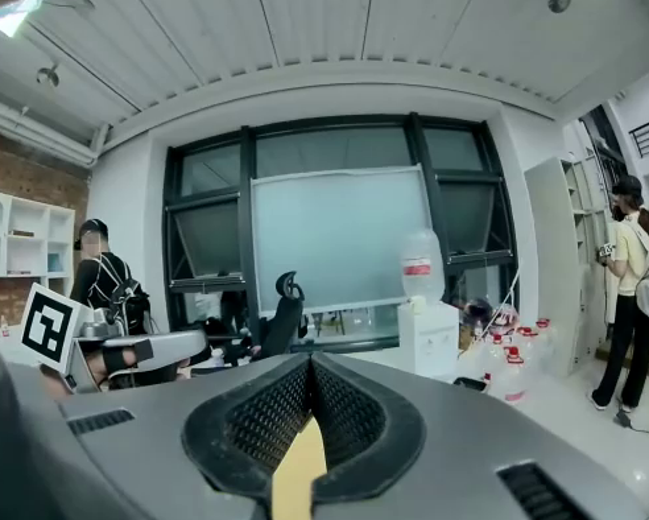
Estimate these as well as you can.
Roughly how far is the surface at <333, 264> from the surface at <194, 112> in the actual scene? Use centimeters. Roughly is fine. 187 cm
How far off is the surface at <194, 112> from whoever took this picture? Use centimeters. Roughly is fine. 135 cm
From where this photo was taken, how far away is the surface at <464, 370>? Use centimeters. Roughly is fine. 127 cm
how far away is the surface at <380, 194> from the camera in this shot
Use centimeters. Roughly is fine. 169 cm
